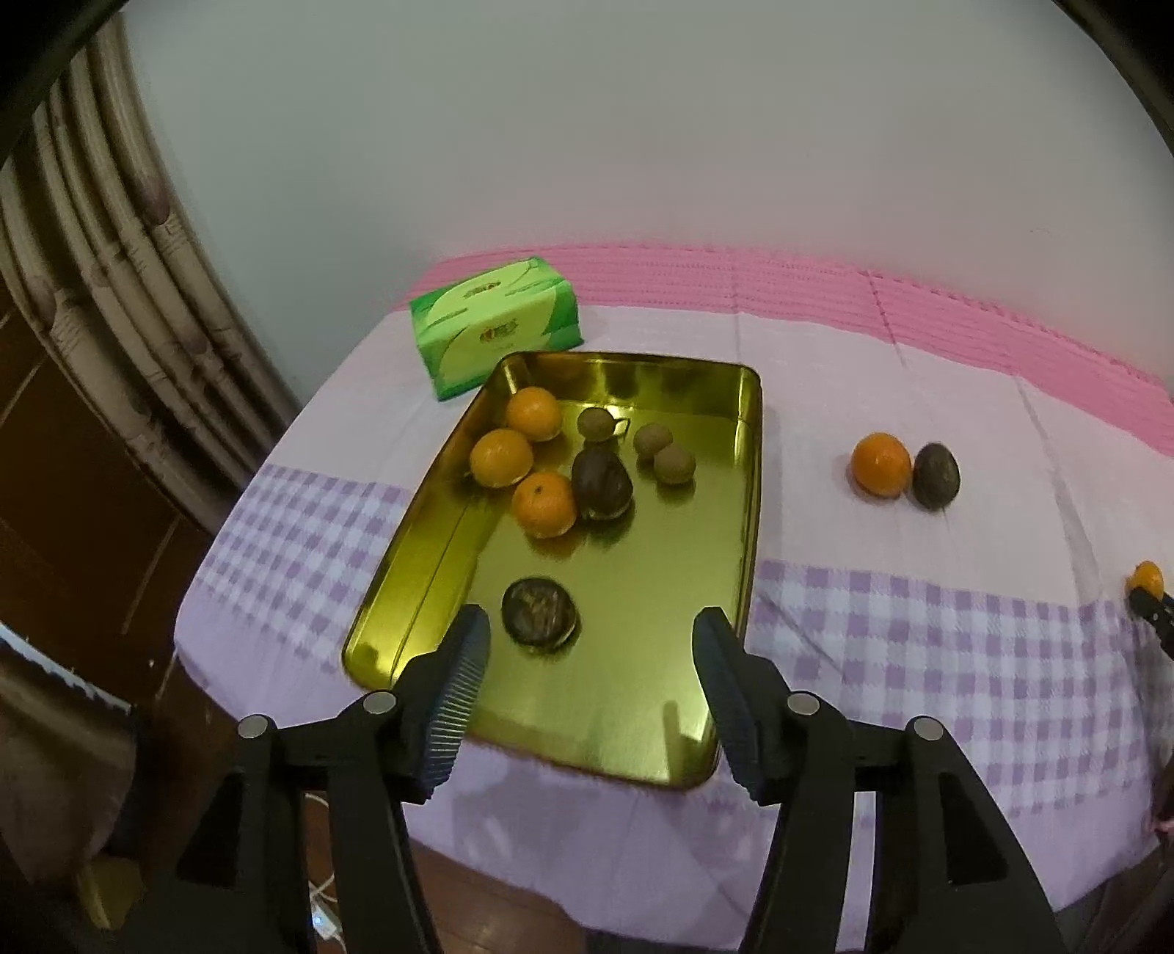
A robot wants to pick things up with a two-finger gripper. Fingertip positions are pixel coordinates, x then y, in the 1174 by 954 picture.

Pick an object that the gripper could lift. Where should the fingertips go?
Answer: [[886, 511], [914, 450]]

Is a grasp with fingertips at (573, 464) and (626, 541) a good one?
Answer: Yes

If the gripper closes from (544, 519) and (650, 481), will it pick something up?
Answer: No

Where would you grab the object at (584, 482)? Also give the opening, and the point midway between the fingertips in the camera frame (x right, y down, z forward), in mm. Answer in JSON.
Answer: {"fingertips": [[566, 472], [587, 543]], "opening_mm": 54, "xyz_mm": [-8, 5, 266]}

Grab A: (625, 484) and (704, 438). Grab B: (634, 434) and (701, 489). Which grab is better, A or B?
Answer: B

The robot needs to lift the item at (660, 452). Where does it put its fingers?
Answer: [[623, 452], [708, 470]]

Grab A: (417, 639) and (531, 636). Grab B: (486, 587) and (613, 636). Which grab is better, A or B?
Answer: B

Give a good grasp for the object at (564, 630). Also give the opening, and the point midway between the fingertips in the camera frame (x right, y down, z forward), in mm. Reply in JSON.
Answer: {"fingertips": [[496, 649], [588, 587]], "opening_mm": 59, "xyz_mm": [-25, 64, 230]}

